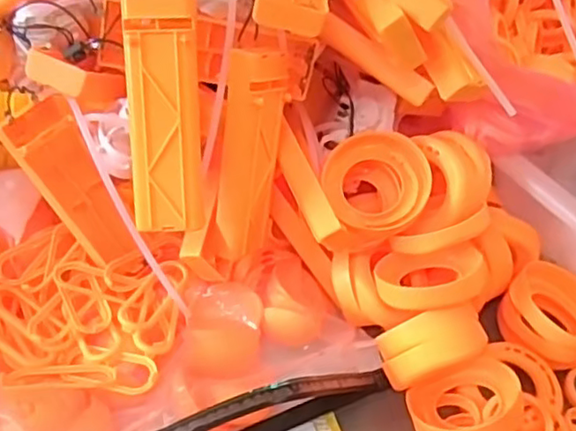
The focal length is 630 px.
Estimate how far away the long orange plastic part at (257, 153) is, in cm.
33.2
